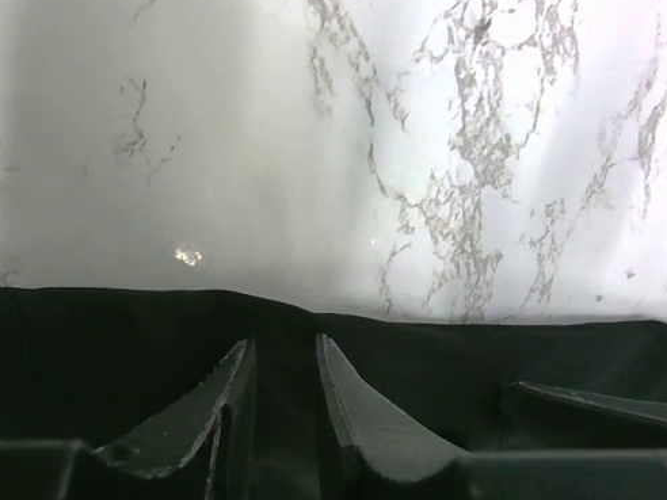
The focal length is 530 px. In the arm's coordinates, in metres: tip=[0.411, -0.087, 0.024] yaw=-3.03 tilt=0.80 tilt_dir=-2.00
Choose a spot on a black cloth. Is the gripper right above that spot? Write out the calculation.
Black cloth: pixel (46, 362)
Going straight down, the gripper lands at: (274, 348)
Offset right in the image ≈ -0.061 m
Offset up in the image ≈ 0.008 m (measured parallel to the ground, though from here the point appears below the landing spot)
Image right, in the arm's axes = (cos(yaw), sin(yaw)) = (cos(-3.03), sin(-3.03)) = (-0.994, -0.111)
Image up, in the arm's axes = (-sin(yaw), cos(yaw)) = (0.111, -0.994)
Move = offset right * image right + offset up * image up = -0.061 * (-0.994, -0.111) + 0.008 * (0.111, -0.994) = (0.062, -0.001) m
Target = tip + move = (0.411, -0.087) + (0.062, -0.001) = (0.473, -0.088) m
Distance to move = sqrt(0.062^2 + (-0.001)^2) = 0.062 m
Lined up (within 0.02 m)? 0.062 >= 0.02, so no
